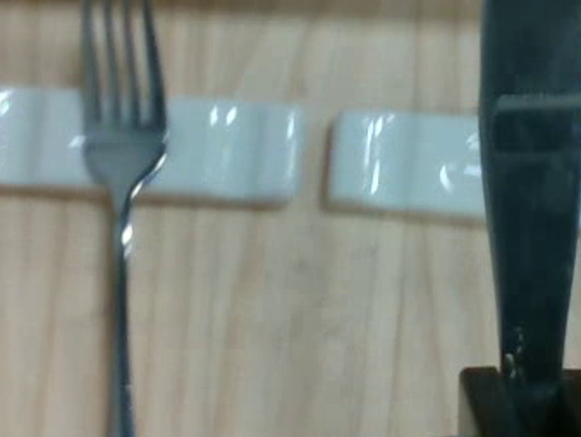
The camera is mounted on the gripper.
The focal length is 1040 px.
What's the range from the camera to the steel table knife at pixel (x=542, y=52)? Reply in plain English.
=> Seen from the camera, the steel table knife at pixel (x=542, y=52) lies at a depth of 16.2 centimetres.
Could you estimate how far the point at (x=140, y=164) is from the camera? Reply in plain English.
=> The camera sees the point at (x=140, y=164) at a depth of 33.4 centimetres.
Looking at this photo, what's the depth of the point at (x=2, y=284)? Reply in plain English.
=> Measured from the camera, the point at (x=2, y=284) is 34.0 centimetres away.
i need the depth for the fork at pixel (x=122, y=258)
Reply in plain English.
=> The photo places the fork at pixel (x=122, y=258) at a depth of 33.5 centimetres.
What's the 3D distance the point at (x=556, y=322) to the fork at pixel (x=122, y=258)? Reply in plain English.
=> The straight-line distance between the point at (x=556, y=322) and the fork at pixel (x=122, y=258) is 19.0 centimetres.
Which is closer to the camera if you compare the point at (x=435, y=264) and the point at (x=504, y=133)? Reply in plain English.
=> For the point at (x=435, y=264) versus the point at (x=504, y=133), closer to the camera is the point at (x=504, y=133).
